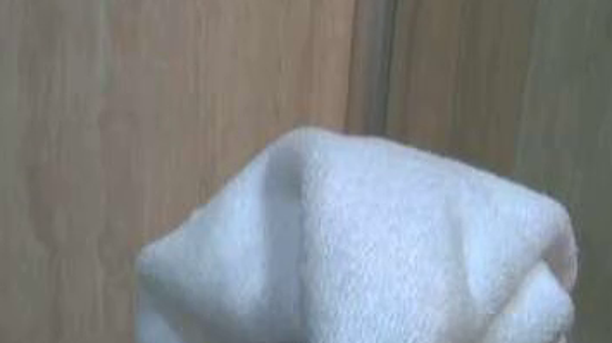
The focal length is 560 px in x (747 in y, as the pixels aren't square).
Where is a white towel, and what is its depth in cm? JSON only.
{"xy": [376, 257], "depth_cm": 17.3}
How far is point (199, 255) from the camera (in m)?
0.225
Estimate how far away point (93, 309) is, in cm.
45.9
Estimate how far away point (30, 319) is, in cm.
41.6
